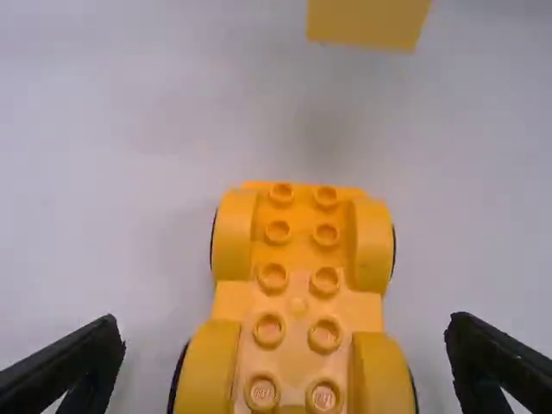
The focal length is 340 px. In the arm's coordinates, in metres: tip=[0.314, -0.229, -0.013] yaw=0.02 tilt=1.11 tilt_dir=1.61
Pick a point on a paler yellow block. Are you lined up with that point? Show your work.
Paler yellow block: pixel (294, 341)
Spot straight below the gripper: (285, 333)
Offset right in the image ~ 0.002 m
Offset up in the image ~ -0.002 m
Image right, in the arm's axes = (cos(yaw), sin(yaw)) = (cos(0.02), sin(0.02)) = (1.000, 0.020)
Image up, in the arm's axes = (-sin(yaw), cos(yaw)) = (-0.020, 1.000)
Move = offset right * image right + offset up * image up = 0.002 * (1.000, 0.020) + (-0.002) * (-0.020, 1.000) = (0.002, -0.002) m
New position = tip + move = (0.314, -0.229) + (0.002, -0.002) = (0.316, -0.231) m
Distance to move = sqrt(0.002**2 + (-0.002)**2) = 0.003 m
Lined up (within 0.02 m)? 0.003 < 0.02, so yes
